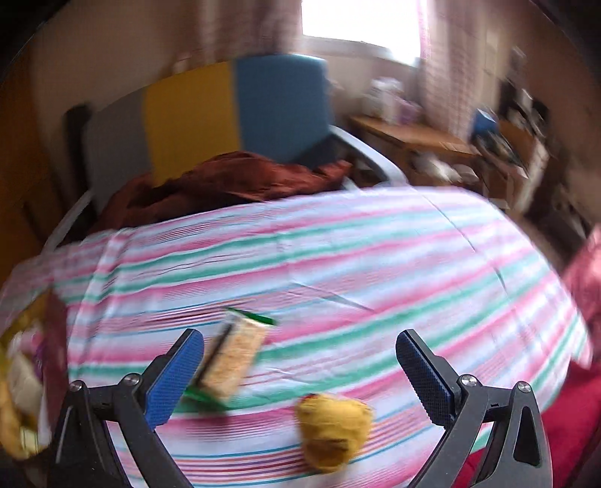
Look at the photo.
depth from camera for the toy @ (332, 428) Roughly 12 centimeters
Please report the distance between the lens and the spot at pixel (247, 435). Roughly 16 centimeters
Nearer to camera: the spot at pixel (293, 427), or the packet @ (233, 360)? The spot at pixel (293, 427)
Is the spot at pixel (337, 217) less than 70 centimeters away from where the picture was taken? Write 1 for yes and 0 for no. 1
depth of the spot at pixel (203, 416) Roughly 17 centimeters
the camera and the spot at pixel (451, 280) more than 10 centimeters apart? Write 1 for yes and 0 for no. 1
